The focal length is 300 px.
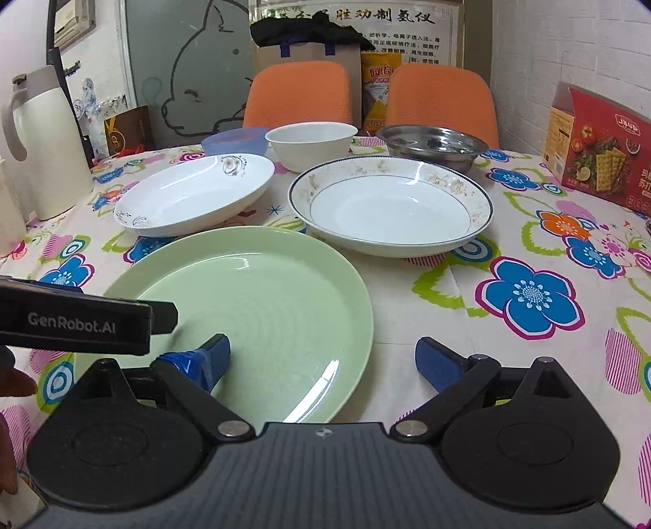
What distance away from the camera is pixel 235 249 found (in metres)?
0.23

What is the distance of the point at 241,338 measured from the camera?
0.17 metres

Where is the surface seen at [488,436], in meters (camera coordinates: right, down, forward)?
(0.033, 0.034, 0.048)

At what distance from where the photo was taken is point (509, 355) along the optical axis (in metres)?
0.14

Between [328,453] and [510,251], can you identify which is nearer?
[328,453]

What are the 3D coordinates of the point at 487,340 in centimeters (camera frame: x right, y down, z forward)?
(9.4, 4.4, 15.5)

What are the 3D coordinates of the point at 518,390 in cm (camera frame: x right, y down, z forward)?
(5.2, 3.3, 6.4)

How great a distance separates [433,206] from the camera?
0.28 meters

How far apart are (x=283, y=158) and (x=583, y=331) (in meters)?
0.34

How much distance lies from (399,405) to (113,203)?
0.43m

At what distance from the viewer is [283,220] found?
27.2 cm

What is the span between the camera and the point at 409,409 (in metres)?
0.13

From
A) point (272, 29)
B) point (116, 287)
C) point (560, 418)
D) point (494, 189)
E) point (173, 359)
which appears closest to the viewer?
point (560, 418)

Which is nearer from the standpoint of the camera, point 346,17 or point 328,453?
point 328,453

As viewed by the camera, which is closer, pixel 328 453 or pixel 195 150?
pixel 328 453

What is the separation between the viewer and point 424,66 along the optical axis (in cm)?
76.5

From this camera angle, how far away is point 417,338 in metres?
0.16

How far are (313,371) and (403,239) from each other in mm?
132

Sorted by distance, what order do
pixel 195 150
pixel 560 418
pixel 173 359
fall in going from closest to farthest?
1. pixel 560 418
2. pixel 173 359
3. pixel 195 150

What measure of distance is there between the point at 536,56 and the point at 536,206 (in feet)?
2.65

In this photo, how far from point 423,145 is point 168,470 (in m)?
0.42

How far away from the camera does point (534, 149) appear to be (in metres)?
0.76
